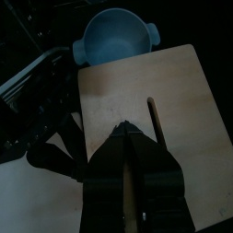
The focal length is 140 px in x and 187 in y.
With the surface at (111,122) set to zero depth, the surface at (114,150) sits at -5 centimetres.
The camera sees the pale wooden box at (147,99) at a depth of 15 centimetres.
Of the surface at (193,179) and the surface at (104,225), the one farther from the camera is the surface at (193,179).
